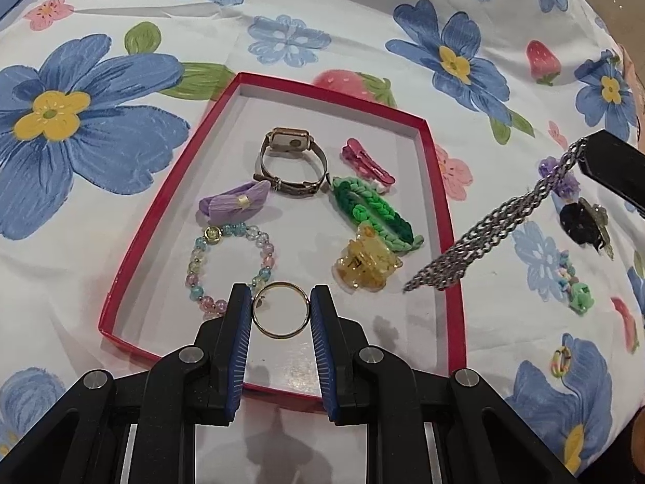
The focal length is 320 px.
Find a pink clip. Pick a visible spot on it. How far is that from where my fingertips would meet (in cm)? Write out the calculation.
Where the fingertips would meet: pixel (279, 297), depth ≈ 13.1 cm
Pink clip: pixel (367, 160), depth ≈ 28.3 cm
Ahead = object depth - fingertip depth = 28.3 - 13.1 = 15.2 cm
Right of the fingertips ≈ 8.0 cm
Down from the fingertips ≈ -8.3 cm
Straight-line distance = √(ahead² + right² + down²) = √(15.2² + 8.0² + (-8.3)²) = 19.1 cm
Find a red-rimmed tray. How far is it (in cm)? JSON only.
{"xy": [431, 164], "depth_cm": 27.9}
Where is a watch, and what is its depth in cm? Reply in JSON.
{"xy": [289, 163], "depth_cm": 27.8}
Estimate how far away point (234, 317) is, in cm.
9.7
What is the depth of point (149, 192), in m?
0.226
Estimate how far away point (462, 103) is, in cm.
40.4
